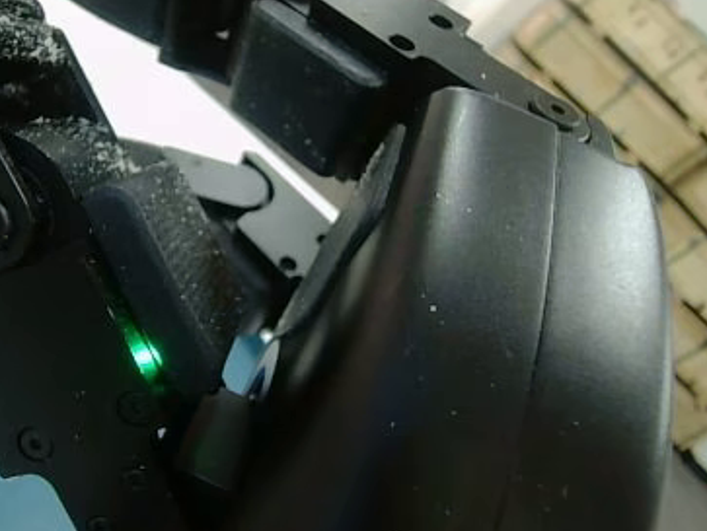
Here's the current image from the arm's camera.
The distance between the camera and the spot at pixel 593,88 comes out to 9.7 feet.
Along the camera's viewing axis, the spot at pixel 706,72 is 9.2 feet out.
The distance from the camera to the spot at pixel 678,236 is 10.3 feet.
The depth at the spot at pixel 702,508 is 10.7 feet.
